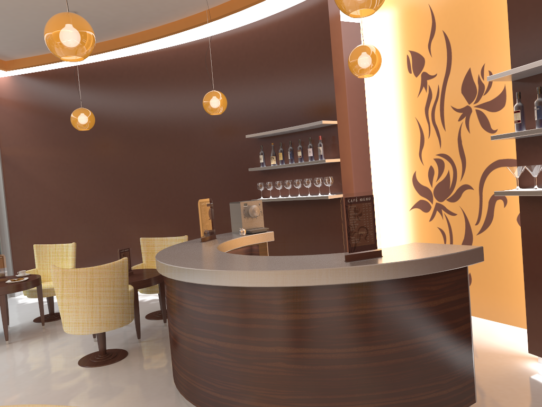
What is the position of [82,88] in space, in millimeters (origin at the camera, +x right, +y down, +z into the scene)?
(-3087, -1889, 7700)

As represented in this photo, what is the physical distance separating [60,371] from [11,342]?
4.95ft

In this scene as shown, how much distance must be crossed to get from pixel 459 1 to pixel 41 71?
6.54 metres

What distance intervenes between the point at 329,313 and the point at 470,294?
2.94 metres

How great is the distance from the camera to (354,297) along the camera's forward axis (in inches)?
109

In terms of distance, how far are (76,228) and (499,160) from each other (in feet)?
21.3

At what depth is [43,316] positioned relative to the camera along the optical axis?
6.01 metres

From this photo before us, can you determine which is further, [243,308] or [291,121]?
[291,121]

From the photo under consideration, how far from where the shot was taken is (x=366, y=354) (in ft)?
9.13

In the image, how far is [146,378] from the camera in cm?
412

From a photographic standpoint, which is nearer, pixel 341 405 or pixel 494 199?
pixel 341 405

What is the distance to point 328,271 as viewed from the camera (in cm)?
272

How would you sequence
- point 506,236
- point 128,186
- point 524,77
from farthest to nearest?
point 128,186 > point 506,236 > point 524,77

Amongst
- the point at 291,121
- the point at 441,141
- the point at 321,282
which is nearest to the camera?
the point at 321,282

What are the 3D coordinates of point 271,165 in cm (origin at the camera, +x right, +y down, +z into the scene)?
(0, -51, 620)

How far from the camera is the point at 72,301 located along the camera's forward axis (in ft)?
14.3

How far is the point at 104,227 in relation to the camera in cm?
776

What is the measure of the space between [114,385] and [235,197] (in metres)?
3.32

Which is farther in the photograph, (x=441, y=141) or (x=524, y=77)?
(x=441, y=141)

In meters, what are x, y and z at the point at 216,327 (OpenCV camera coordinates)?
(-0.35, 0.81, 3.07)

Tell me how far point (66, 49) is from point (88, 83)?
523 centimetres

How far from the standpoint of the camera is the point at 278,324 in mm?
2850

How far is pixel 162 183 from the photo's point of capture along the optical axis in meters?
7.37
